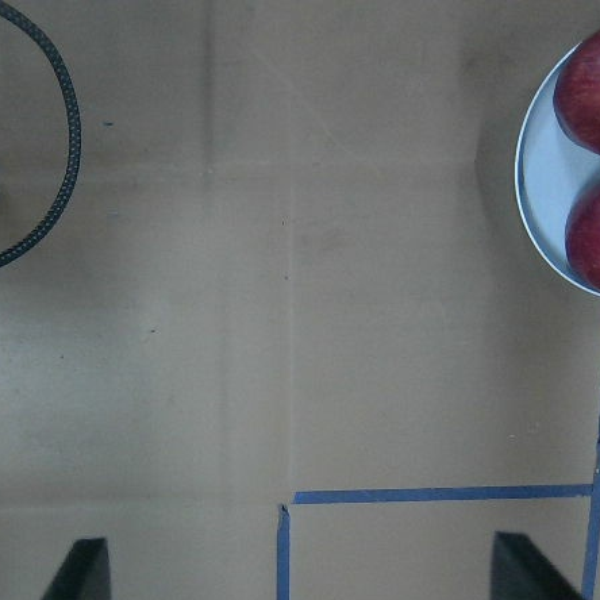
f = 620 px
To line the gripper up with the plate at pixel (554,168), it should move 190 mm to the right and 138 mm up.
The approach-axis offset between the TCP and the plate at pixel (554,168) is 269 mm.
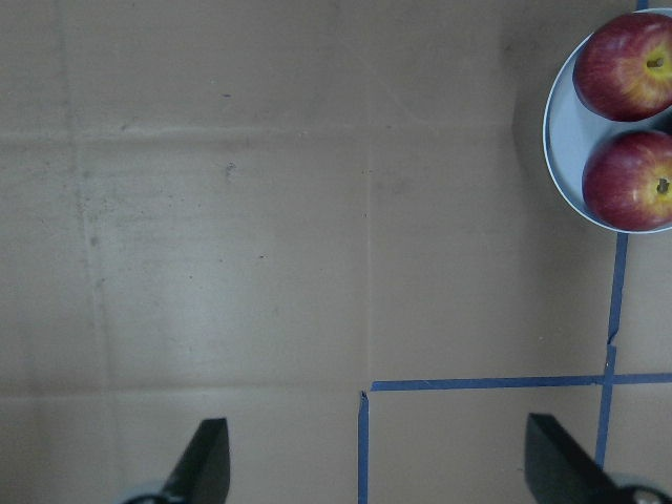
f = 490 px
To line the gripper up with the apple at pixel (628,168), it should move 208 mm to the right and 102 mm up.
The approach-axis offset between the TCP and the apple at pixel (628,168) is 218 mm.
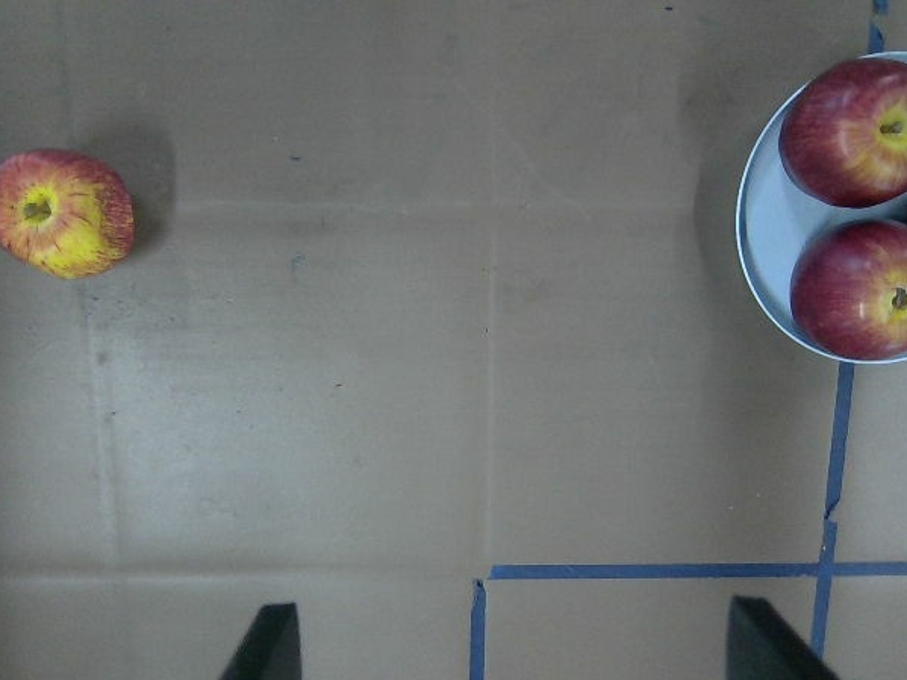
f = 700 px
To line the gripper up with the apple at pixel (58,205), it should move 222 mm to the left and 122 mm up.
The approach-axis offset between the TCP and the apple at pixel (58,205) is 218 mm.
